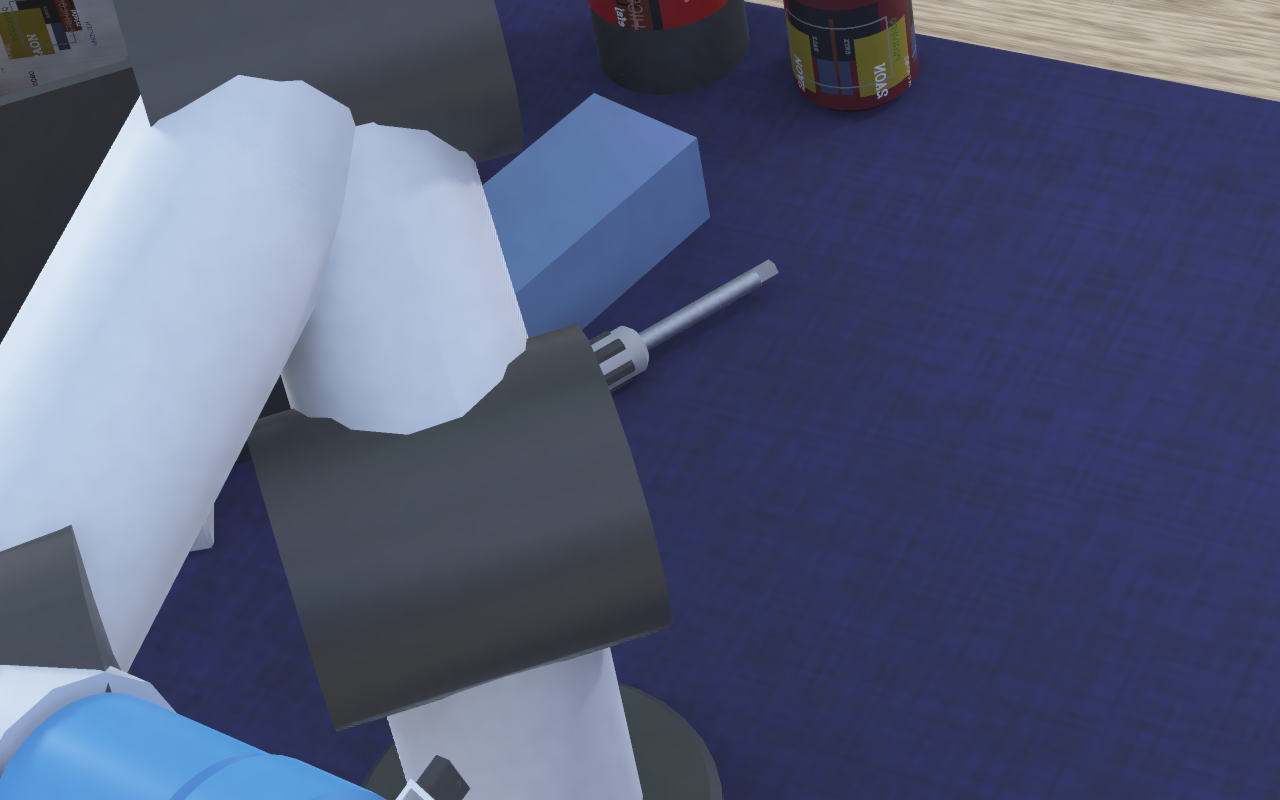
Prompt: From this vantage point, how far off is pixel (694, 740) (inches)? Roughly is fine.
Response: Around 47 in.

Prompt: Nearer to camera: pixel (105, 145), or pixel (410, 353)?
Response: I'd say pixel (410, 353).

Prompt: what depth is pixel (543, 455) at
I need it in inches. Roughly is fine.
Response: Estimated at 40 in.

Prompt: Which is nearer to us in this shot, pixel (630, 257) or pixel (411, 702)?
Response: The closer one is pixel (411, 702).

Prompt: Compute the depth of pixel (441, 421) in camera coordinates. I need it in inches. Roughly is fine.
Response: Its depth is about 40 in.

Prompt: Estimate the real-world distance between pixel (694, 740) and pixel (543, 455). I need it in inches. Roughly is fine.
Response: About 8 in.

